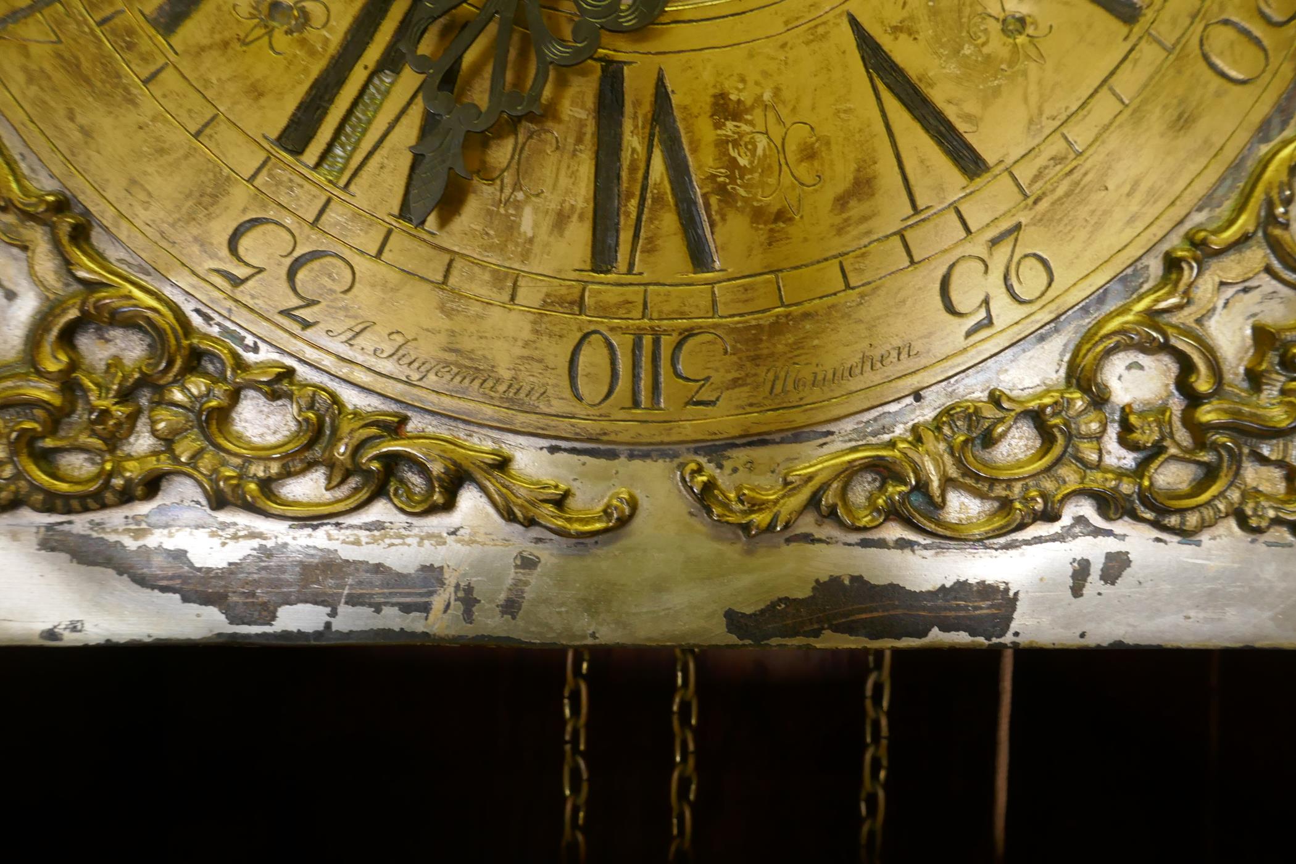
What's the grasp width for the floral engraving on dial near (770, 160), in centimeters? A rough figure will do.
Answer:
about 2 centimeters
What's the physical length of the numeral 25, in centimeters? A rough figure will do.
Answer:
about 2 centimeters
